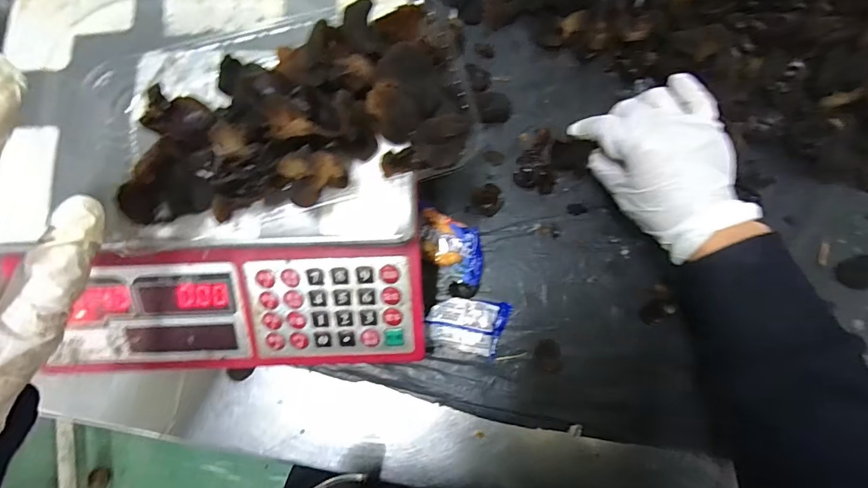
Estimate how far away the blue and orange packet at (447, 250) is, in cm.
38.1
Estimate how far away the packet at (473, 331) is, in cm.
36.9
